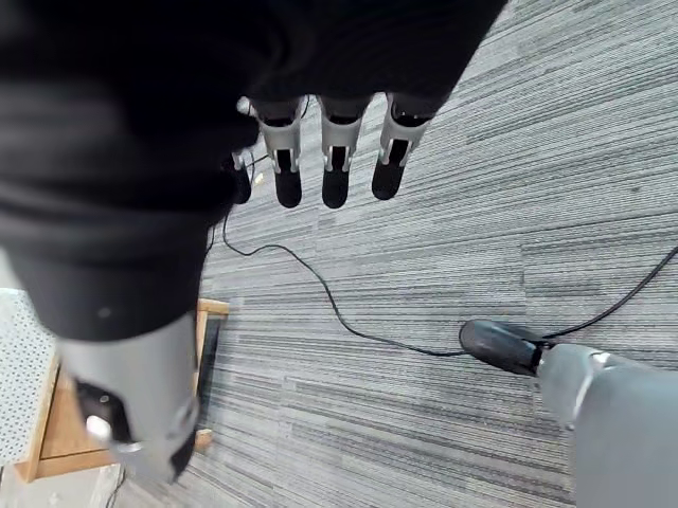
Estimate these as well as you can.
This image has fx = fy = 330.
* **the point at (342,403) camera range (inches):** 27
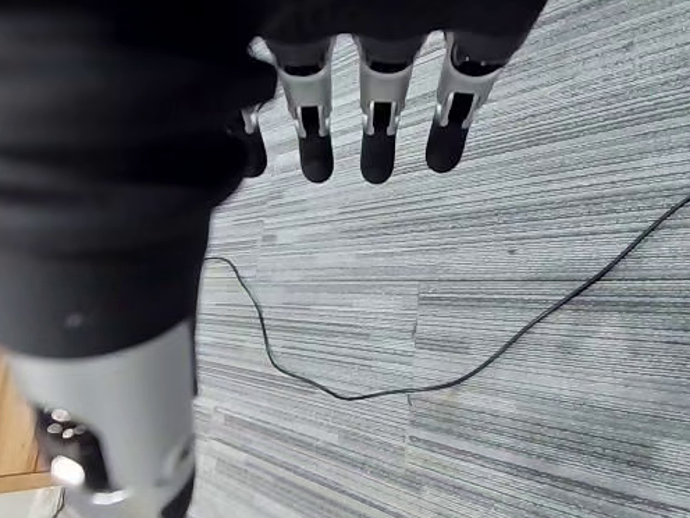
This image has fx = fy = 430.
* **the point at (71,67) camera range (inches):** 2
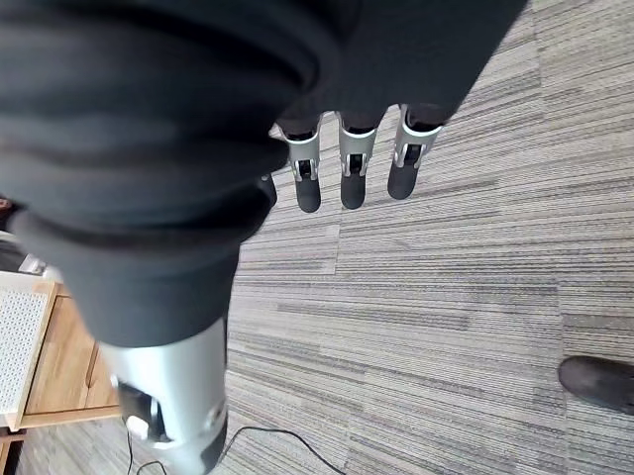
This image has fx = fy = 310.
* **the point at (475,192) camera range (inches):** 23
